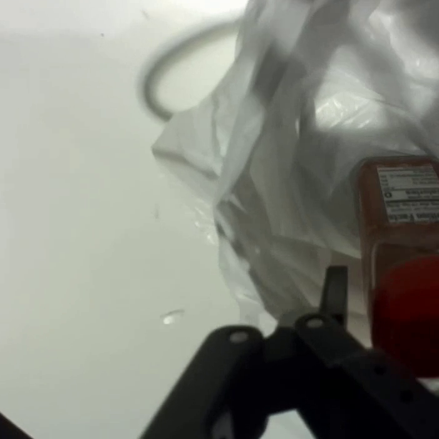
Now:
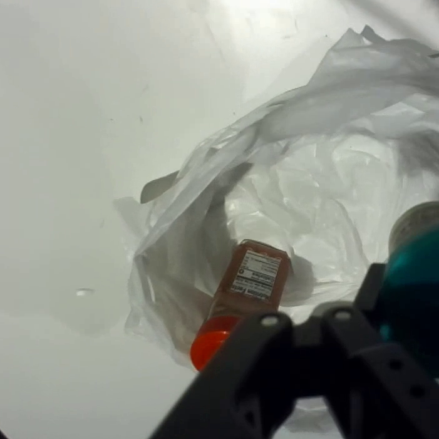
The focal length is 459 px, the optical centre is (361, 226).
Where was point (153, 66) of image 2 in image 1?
out of view
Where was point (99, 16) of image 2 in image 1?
out of view
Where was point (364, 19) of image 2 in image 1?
out of view
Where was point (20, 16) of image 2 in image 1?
out of view
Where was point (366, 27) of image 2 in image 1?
out of view
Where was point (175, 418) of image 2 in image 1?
on the gripper
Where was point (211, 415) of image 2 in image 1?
on the gripper
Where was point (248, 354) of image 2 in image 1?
on the gripper
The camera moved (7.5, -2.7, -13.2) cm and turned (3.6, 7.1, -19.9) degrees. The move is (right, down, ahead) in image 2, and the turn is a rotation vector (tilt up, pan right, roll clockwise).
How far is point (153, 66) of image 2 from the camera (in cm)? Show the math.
In image 1: out of view, so can't triangulate
Estimated depth ≈ 30.7 cm
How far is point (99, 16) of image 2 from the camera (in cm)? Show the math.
In image 1: out of view, so can't triangulate
Estimated depth ≈ 29.3 cm
